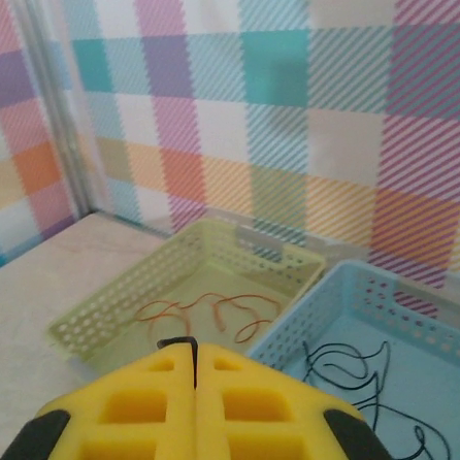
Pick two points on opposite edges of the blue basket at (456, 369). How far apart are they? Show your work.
True span ≈ 12.7 cm
Opposite edges: (386, 403), (441, 293)
Apparent span = √((441 − 386)² + (403 − 293)²) = 123 px
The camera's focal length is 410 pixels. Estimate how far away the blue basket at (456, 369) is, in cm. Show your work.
Distance from the camera = focal length × true span / apparent span = 410 × 12.7 / 123 = 42.3 cm
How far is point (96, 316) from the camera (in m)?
0.51
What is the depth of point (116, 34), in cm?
62.6
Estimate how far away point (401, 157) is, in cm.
43.8
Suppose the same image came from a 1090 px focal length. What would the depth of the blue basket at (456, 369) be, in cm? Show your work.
Distance from the camera = focal length × true span / apparent span = 1090 × 12.7 / 123 = 112.5 cm
